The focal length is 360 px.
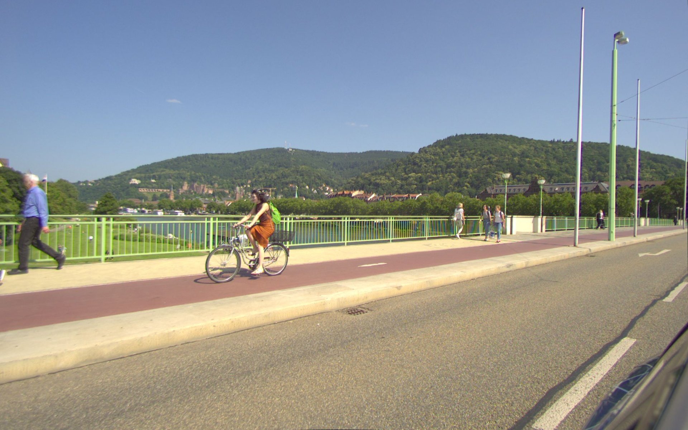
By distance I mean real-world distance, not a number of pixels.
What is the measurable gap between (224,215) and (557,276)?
341 inches

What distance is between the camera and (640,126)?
2293 cm

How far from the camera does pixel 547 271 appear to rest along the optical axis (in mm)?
9459

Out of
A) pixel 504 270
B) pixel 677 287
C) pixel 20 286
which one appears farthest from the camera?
pixel 504 270

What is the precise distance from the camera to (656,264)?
1100 centimetres

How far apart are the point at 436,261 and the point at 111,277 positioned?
730 centimetres

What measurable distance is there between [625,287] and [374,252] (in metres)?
6.00

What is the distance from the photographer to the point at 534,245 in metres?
14.7

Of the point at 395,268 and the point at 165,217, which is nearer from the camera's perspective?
the point at 395,268

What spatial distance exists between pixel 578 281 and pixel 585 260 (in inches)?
194

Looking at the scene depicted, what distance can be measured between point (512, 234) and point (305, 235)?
13762 millimetres

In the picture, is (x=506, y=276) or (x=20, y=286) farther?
(x=506, y=276)

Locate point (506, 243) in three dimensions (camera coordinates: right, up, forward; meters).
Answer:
(7.10, -1.34, 15.15)

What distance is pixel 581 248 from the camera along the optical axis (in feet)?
45.8

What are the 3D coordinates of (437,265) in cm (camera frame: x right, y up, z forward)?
(245, -130, 886)

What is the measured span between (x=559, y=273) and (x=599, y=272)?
1.15 metres

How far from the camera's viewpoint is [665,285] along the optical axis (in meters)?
7.70

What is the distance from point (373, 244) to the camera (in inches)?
514

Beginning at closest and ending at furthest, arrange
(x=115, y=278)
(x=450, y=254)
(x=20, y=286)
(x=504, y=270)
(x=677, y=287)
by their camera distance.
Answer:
(x=20, y=286) → (x=115, y=278) → (x=677, y=287) → (x=504, y=270) → (x=450, y=254)

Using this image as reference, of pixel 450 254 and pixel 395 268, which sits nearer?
pixel 395 268

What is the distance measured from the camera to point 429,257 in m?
10.2

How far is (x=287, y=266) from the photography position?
24.2ft

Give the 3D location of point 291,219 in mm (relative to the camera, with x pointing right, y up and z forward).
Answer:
(-1510, -247, 11249)
